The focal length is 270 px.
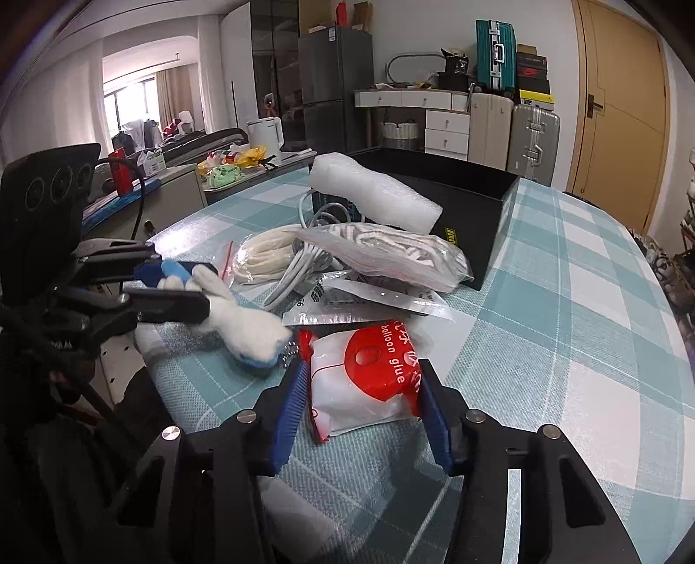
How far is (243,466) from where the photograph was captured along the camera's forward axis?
0.057 metres

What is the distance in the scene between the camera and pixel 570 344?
0.478ft

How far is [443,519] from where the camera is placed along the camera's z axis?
3.16 inches

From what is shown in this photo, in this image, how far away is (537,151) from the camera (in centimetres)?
127.4

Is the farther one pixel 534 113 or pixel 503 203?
pixel 534 113

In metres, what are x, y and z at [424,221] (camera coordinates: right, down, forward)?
(0.040, -0.050, 0.160)

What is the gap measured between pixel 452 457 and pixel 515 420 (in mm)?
76

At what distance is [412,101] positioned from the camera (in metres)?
1.568

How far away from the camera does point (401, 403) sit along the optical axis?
0.110 meters

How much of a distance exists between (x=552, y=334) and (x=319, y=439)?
0.167 meters

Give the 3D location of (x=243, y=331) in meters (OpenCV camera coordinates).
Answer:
(-0.061, 0.016, 0.129)

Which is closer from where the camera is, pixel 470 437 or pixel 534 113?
pixel 470 437

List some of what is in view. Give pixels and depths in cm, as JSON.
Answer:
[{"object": "red-and-white glue packet", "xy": [369, 382], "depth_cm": 10.9}]

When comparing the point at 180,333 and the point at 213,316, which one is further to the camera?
the point at 180,333

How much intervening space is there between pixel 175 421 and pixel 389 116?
2.669 meters

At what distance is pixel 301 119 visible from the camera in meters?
2.275

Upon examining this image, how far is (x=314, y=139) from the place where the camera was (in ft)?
7.298

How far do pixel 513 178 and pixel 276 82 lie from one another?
309.8cm
